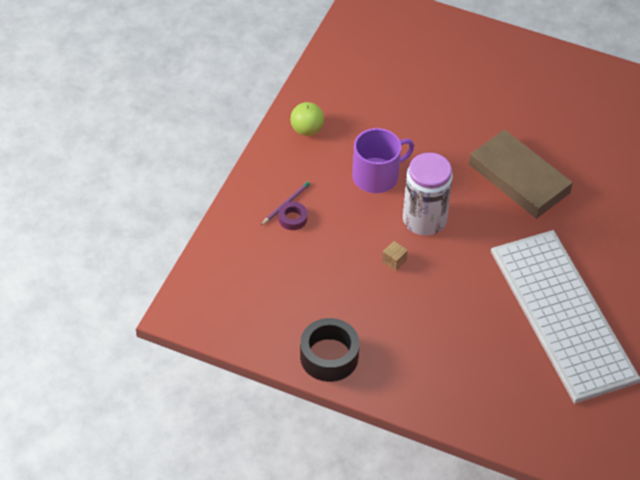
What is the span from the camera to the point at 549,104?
3.284 meters

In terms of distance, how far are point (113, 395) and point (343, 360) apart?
91.6cm

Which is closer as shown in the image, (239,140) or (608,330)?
(608,330)

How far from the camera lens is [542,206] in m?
3.082

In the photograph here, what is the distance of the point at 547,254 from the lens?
3.028 m

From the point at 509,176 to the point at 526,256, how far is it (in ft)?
0.600

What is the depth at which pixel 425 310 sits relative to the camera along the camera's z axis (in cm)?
296.5

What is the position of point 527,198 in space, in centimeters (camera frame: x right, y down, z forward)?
(39.7, -7.9, 308.8)

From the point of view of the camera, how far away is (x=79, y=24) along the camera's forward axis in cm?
429.7

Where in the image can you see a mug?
(378, 160)

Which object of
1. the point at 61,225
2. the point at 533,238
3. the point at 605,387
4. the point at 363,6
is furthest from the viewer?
the point at 61,225

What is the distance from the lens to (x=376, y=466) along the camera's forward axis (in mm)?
3495

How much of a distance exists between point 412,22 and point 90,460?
1.167 m

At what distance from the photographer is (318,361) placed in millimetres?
2835

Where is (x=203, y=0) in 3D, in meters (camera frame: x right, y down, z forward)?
(-0.315, -0.647, 4.362)

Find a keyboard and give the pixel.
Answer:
(565, 317)

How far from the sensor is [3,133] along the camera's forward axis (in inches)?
159.74

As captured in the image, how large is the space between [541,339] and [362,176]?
47.9cm
